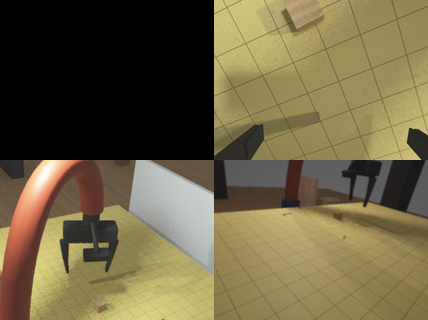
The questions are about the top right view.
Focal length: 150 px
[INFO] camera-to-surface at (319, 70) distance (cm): 16.0
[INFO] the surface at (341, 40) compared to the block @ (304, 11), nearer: block @ (304, 11)
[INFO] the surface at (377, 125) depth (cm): 17.5
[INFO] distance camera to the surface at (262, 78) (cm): 16.4
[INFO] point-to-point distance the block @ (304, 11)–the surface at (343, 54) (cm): 5.9
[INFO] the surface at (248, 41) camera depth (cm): 15.4
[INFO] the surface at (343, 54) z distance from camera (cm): 15.5
